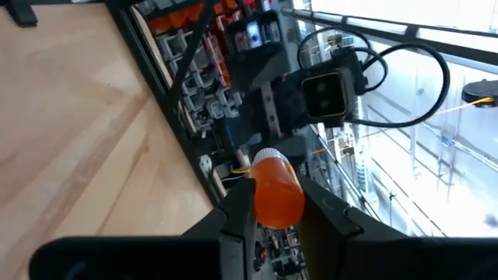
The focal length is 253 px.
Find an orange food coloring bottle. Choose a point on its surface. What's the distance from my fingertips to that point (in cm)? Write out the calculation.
Where the fingertips would meet: at (274, 184), depth ≈ 10.9 cm
Orange food coloring bottle: at (277, 194), depth ≈ 8.6 cm
Ahead = object depth - fingertip depth = 8.6 - 10.9 = -2.3 cm
Right of the fingertips ≈ -0.1 cm
Down from the fingertips ≈ 0.0 cm
Straight-line distance = √(ahead² + right² + down²) = √((-2.3)² + (-0.1)² + 0.0²) = 2.3 cm
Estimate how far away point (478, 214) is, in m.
2.866
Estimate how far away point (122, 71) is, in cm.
45.4
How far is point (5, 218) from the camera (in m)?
0.194
